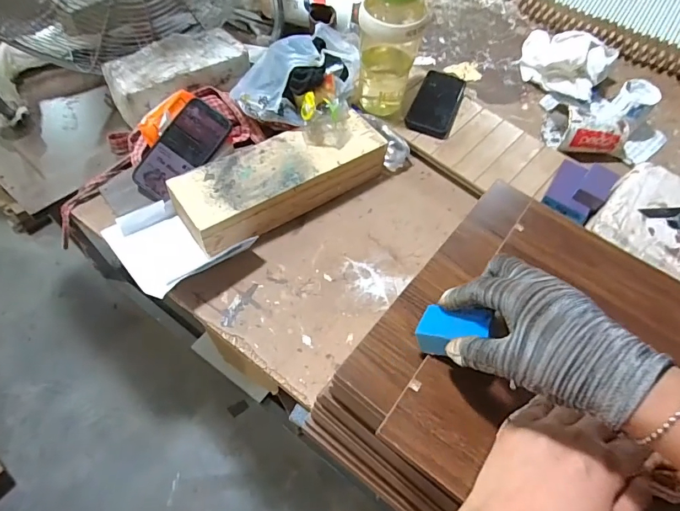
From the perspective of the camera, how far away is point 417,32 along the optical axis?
2.199 feet

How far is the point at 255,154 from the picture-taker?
2.213 feet

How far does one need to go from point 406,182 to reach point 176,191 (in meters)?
0.396

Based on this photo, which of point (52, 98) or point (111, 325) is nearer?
point (52, 98)

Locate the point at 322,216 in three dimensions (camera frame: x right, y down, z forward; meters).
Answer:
(-0.030, -0.065, 0.719)

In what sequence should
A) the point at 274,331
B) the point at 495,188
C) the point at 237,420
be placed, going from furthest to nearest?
1. the point at 237,420
2. the point at 274,331
3. the point at 495,188

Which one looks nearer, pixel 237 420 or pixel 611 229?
pixel 611 229

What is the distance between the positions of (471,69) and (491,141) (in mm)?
257

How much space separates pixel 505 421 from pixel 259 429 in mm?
1118

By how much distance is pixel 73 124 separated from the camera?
0.777m

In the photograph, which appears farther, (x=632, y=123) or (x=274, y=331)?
(x=632, y=123)

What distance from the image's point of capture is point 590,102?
35.37 inches

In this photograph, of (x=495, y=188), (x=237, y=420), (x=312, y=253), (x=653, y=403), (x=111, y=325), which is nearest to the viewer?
(x=653, y=403)

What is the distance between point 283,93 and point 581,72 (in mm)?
625

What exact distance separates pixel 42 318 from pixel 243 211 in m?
1.271

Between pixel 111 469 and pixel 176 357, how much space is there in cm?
35.5

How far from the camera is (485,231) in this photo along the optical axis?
1.555ft

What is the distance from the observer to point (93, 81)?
0.839 meters

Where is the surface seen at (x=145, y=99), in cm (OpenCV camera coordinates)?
(-31.5, -25.2, 69.9)

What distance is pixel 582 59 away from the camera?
0.856 m

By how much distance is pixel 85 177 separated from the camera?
70.0 centimetres

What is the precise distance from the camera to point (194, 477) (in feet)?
4.167

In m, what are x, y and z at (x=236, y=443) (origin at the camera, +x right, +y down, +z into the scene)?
(-0.315, 0.570, 1.311)
